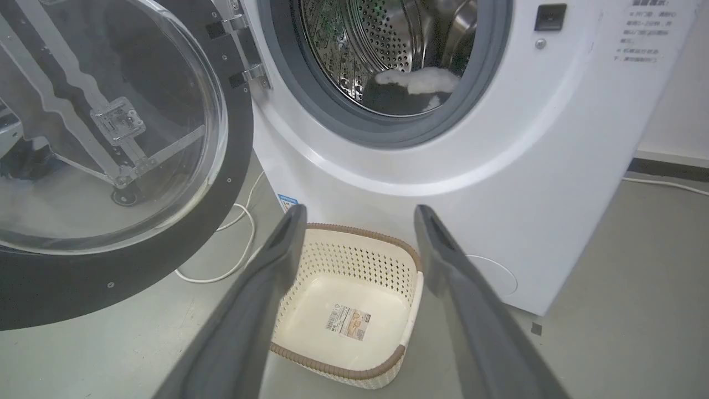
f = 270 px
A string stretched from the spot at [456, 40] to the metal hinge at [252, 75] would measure 44 centimeters.
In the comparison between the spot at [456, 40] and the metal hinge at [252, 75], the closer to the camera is the metal hinge at [252, 75].
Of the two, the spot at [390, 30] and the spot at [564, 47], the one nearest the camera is the spot at [564, 47].
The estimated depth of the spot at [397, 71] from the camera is 53 centimeters.
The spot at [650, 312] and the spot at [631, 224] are 22 centimeters apart.
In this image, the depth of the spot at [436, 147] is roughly 38 centimeters.
